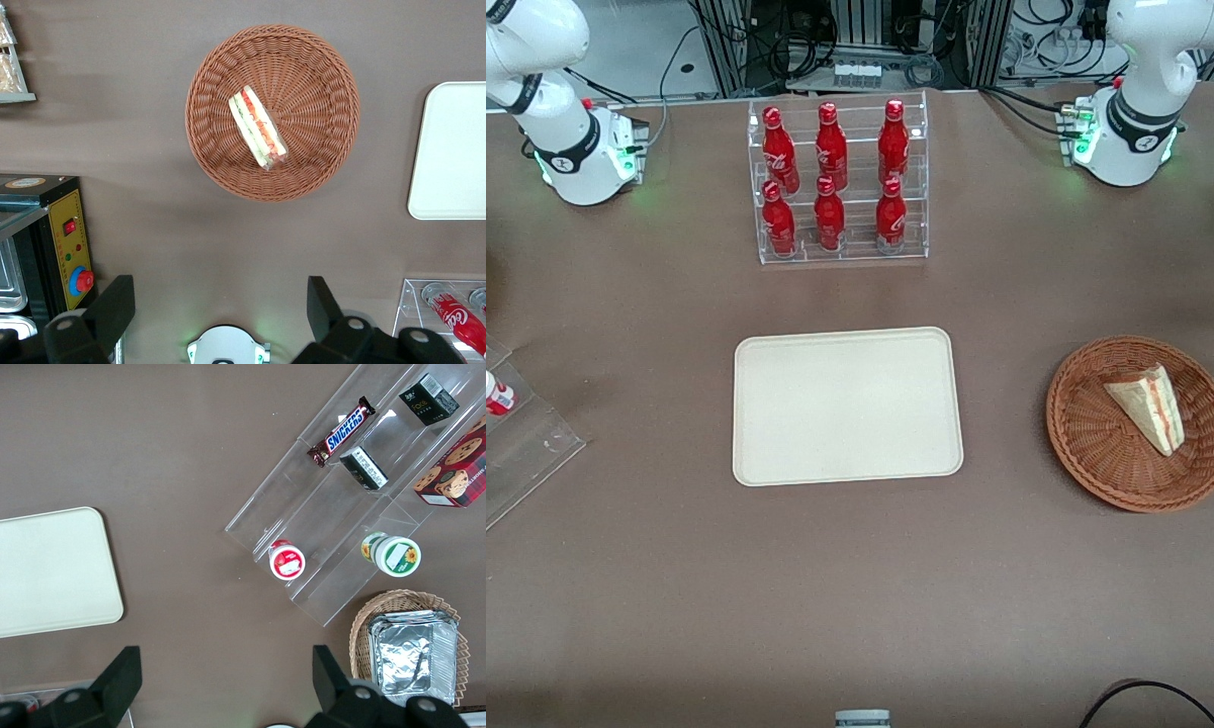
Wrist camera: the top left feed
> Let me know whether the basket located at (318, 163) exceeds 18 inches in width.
No.
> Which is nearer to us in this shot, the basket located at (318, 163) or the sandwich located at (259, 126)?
The sandwich.
